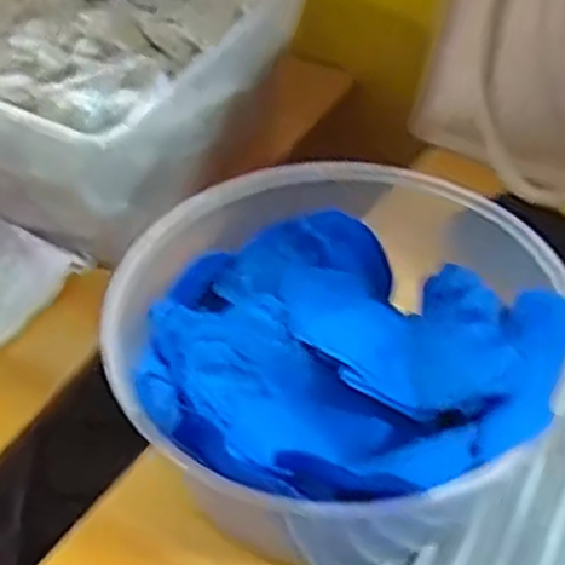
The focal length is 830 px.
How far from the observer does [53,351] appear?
62.3cm

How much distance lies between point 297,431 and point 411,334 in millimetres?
101

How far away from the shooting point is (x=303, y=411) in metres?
0.443

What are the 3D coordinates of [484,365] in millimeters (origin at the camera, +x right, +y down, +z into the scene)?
(106, 45, 450)

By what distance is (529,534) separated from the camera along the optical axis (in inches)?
17.16

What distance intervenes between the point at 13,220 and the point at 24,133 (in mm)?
111

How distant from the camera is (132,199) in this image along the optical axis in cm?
60.7

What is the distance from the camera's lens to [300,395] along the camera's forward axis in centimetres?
45.1

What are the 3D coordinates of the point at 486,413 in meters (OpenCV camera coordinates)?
(0.105, 0.068, 0.436)

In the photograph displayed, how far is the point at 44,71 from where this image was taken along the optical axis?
665mm

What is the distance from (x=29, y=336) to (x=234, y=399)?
241 millimetres

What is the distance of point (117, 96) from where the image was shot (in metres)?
0.656

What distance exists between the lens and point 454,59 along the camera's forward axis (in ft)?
2.023

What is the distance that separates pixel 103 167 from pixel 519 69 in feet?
0.890

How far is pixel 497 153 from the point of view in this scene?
0.536m

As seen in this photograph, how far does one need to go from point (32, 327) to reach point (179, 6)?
31.7 cm

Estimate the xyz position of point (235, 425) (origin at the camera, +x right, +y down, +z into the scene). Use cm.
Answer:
(-2.4, 7.2, 41.5)
